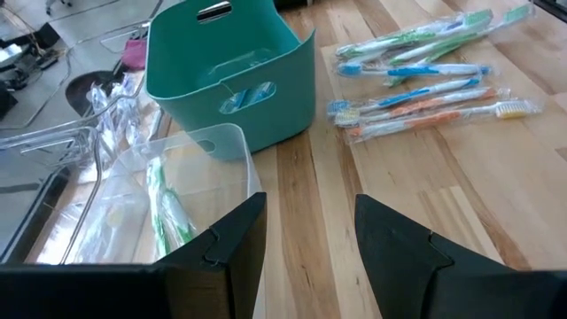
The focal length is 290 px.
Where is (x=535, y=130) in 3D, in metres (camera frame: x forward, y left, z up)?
(0.294, -0.260, 0.033)

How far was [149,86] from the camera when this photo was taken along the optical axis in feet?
1.00

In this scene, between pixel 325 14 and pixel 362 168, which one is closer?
pixel 362 168

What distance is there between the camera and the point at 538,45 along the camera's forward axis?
371mm

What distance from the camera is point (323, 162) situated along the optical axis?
1.098ft

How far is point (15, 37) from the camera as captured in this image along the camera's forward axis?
3.41 m

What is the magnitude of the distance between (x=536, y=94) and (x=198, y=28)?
48.1cm

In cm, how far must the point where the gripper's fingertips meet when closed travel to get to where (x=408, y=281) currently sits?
4.7

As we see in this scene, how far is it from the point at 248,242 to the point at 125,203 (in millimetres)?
339

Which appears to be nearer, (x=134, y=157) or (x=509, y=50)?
(x=134, y=157)

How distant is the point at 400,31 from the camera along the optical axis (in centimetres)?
45.3

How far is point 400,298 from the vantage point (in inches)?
2.81

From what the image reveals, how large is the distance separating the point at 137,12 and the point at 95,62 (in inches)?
142.73

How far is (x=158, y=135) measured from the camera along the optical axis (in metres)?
0.43

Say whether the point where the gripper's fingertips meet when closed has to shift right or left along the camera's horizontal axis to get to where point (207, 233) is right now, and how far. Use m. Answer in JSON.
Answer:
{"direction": "left", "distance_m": 0.030}

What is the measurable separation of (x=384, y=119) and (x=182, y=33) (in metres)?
0.35

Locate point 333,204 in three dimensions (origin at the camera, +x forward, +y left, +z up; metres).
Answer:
(0.298, -0.050, -0.044)

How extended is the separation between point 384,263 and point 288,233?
8.47 inches

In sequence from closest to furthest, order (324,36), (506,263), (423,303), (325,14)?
(423,303)
(506,263)
(324,36)
(325,14)

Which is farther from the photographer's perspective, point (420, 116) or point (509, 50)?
point (509, 50)

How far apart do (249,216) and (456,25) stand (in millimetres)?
470

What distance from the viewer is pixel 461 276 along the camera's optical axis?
51 millimetres

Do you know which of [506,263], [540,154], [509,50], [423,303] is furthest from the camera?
[509,50]

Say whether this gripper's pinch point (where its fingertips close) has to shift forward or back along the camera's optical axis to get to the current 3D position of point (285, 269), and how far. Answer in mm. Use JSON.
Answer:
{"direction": "forward", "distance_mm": 157}

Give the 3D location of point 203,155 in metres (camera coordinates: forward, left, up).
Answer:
(0.370, 0.106, 0.009)

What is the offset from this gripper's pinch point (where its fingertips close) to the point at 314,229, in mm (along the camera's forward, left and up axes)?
(176, -18, -47)

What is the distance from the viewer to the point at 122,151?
420 mm
